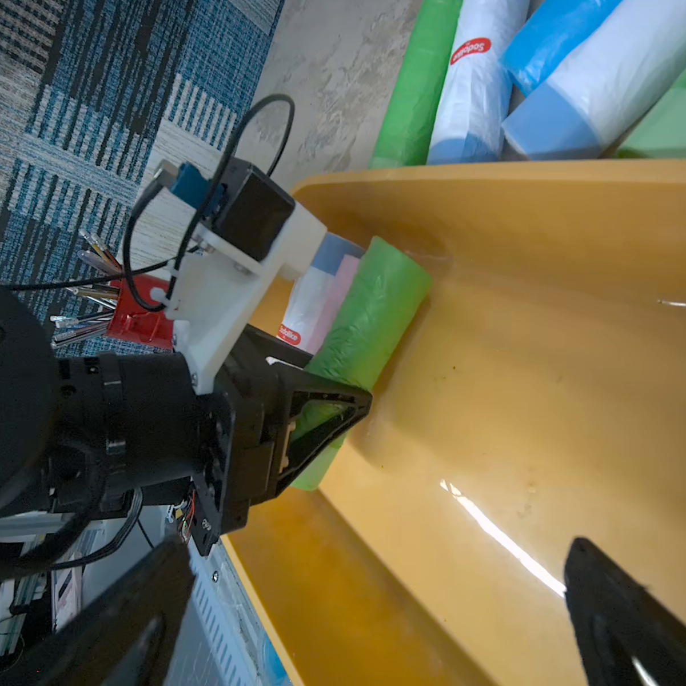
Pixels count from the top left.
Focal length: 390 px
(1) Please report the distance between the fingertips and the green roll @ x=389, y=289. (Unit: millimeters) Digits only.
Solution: 175
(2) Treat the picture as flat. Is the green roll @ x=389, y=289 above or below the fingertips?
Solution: above
